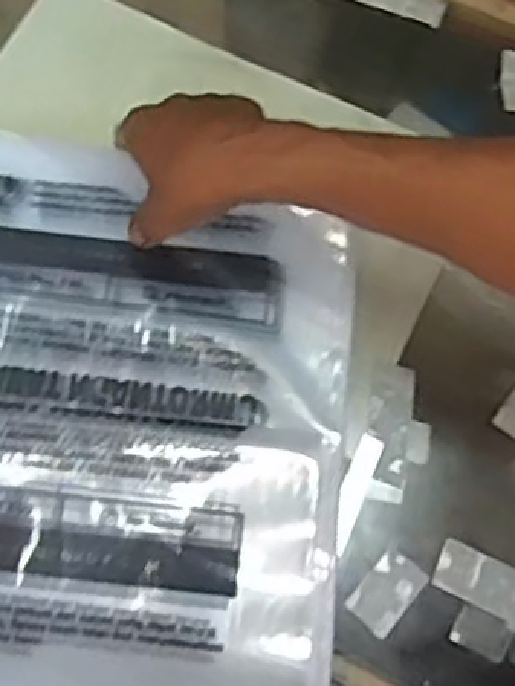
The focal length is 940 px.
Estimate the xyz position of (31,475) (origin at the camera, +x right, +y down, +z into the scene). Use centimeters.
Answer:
(-12.4, 7.2, 52.1)

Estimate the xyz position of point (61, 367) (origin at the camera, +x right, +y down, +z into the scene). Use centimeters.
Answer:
(-11.6, 1.4, 55.8)

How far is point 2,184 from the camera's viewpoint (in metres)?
0.582

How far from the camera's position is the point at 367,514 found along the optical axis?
554 millimetres

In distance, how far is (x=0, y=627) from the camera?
506 mm

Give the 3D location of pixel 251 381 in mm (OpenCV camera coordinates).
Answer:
(-5, 21, 564)

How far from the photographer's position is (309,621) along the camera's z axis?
524 mm

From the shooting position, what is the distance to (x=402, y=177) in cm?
41.6

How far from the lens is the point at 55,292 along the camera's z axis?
1.863 feet

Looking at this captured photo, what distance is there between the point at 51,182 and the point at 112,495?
200mm

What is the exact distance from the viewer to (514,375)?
576mm

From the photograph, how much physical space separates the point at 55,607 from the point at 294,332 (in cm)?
20.1

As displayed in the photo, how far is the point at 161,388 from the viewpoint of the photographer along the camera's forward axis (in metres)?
0.560

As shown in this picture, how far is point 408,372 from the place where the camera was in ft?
1.879

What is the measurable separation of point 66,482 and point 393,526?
184 millimetres

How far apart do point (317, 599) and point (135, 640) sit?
0.098 metres

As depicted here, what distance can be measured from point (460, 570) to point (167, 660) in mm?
168

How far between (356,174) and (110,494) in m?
0.225
